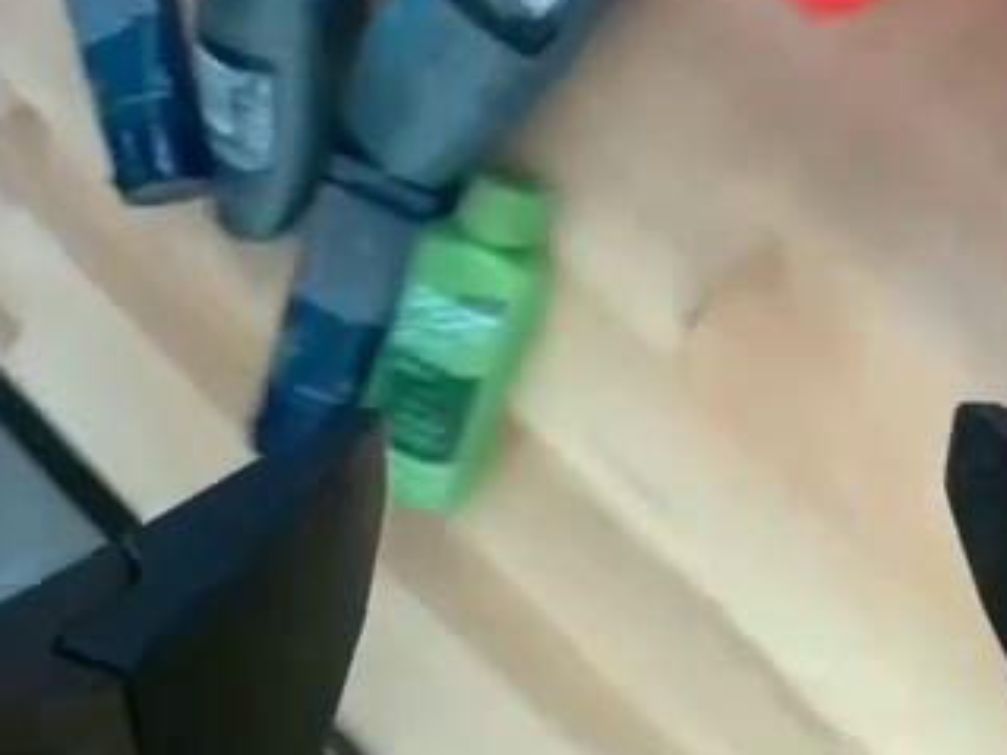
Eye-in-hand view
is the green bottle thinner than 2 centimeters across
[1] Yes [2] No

2

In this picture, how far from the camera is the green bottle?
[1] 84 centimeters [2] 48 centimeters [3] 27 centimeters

3

